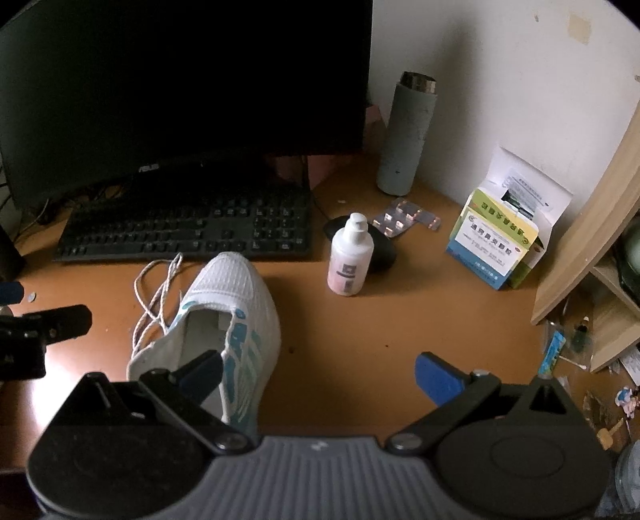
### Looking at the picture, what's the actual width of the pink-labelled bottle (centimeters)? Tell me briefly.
I'd estimate 4.2 cm.

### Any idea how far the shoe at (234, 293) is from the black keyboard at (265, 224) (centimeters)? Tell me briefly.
Just about 14.7 cm.

